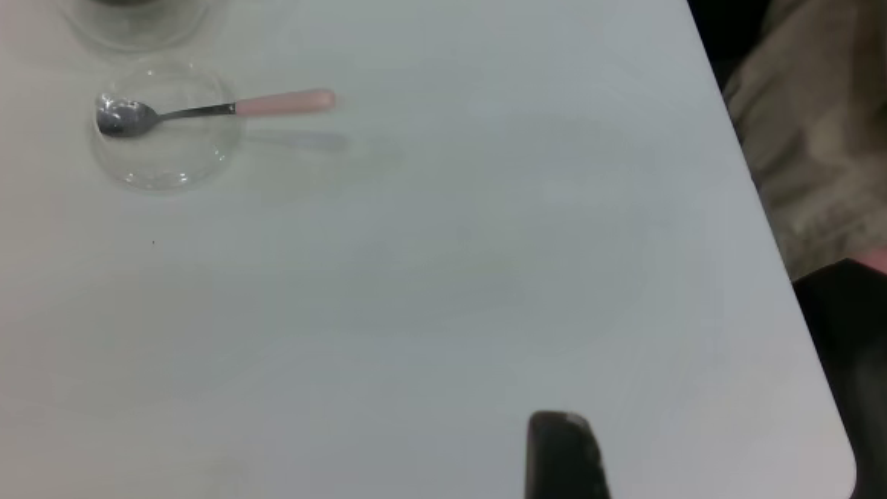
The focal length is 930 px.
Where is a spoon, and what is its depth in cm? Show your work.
Pixel: (118, 116)
Edge pixels: (96, 119), (331, 106)
Size in the image = √((331 − 96)² + (119 − 106)²) = 235 px
Real size ≈ 13.6 cm
Depth = focal length × real size / size in the image = 930 × 13.6 / 235 = 53.8 cm
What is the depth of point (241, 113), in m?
0.55
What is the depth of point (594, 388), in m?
0.47
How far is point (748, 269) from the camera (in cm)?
50.4
